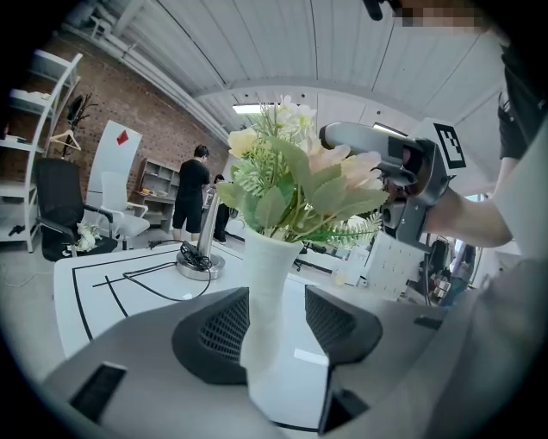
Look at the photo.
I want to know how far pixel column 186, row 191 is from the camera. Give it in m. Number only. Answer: 1.57
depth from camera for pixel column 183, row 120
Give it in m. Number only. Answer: 1.99
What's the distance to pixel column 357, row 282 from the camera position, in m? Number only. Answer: 2.35
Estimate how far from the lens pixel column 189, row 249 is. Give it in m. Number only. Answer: 0.32
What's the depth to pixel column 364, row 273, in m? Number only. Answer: 2.60
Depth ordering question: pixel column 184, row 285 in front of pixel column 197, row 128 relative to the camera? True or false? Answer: true
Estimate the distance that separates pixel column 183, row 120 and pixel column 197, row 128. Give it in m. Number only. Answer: 0.43
